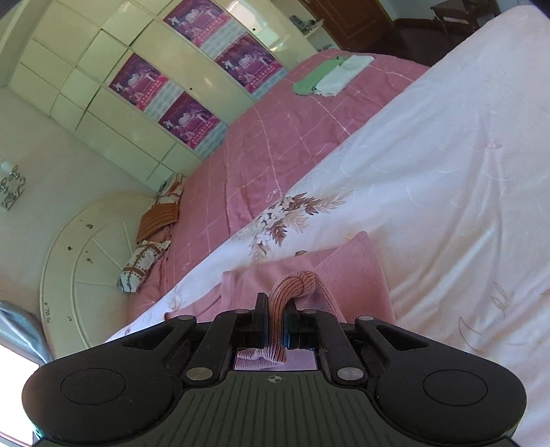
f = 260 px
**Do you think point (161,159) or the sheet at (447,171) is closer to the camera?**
The sheet at (447,171)

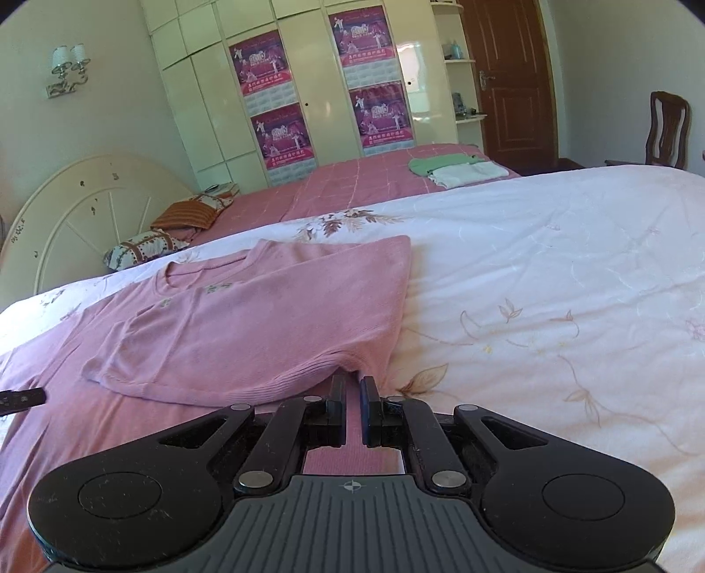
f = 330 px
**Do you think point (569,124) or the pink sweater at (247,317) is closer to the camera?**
The pink sweater at (247,317)

